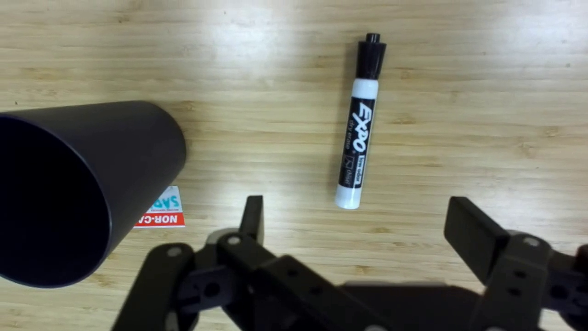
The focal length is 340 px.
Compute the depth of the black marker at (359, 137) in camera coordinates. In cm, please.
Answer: 23
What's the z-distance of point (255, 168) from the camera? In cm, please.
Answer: 27
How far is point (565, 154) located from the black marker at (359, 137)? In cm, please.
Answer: 15
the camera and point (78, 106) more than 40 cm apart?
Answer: No
